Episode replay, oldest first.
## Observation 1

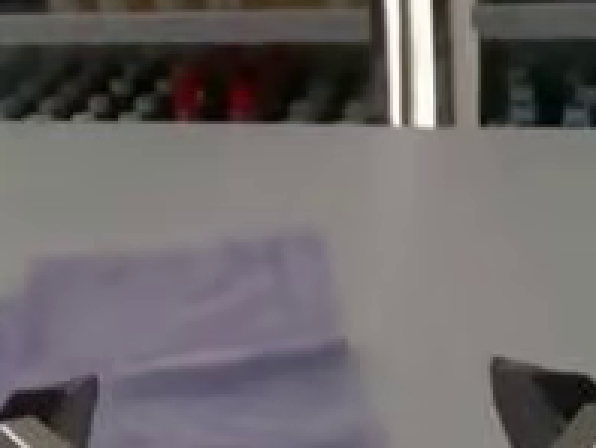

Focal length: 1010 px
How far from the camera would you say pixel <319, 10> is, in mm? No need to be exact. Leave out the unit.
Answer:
1139
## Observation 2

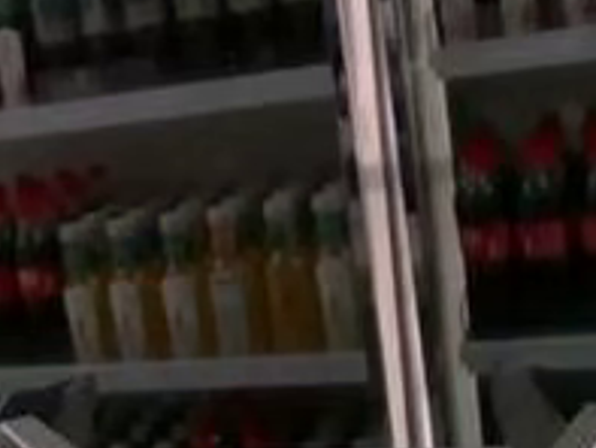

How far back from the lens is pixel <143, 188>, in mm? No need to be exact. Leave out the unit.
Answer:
1611
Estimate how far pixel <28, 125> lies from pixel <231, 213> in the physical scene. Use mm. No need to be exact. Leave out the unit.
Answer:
313
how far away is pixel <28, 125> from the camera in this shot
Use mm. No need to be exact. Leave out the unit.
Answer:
1373
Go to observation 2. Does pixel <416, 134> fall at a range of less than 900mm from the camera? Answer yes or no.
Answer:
No
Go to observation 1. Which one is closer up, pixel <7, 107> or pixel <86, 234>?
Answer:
pixel <86, 234>
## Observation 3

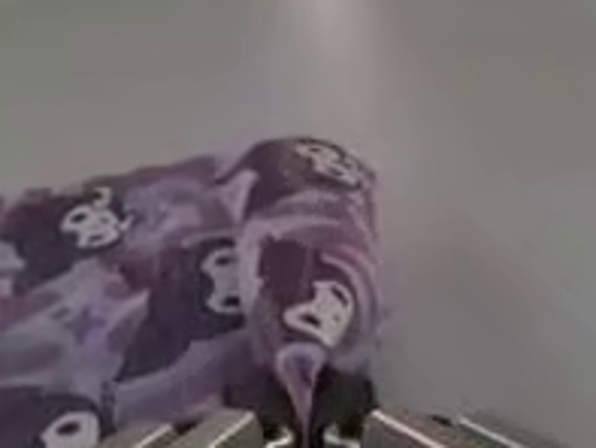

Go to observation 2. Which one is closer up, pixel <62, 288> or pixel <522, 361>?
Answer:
pixel <522, 361>
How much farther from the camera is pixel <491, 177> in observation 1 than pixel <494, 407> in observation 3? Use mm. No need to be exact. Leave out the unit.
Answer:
306
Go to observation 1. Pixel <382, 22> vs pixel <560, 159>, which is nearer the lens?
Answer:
pixel <560, 159>
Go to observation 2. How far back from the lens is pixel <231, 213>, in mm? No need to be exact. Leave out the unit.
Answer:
1325
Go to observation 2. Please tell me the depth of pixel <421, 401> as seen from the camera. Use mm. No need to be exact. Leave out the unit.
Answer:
1161
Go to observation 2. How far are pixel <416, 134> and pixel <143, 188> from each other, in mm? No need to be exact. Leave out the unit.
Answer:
563
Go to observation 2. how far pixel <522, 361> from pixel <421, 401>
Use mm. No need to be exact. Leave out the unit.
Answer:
138
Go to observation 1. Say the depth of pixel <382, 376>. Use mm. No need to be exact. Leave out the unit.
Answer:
420
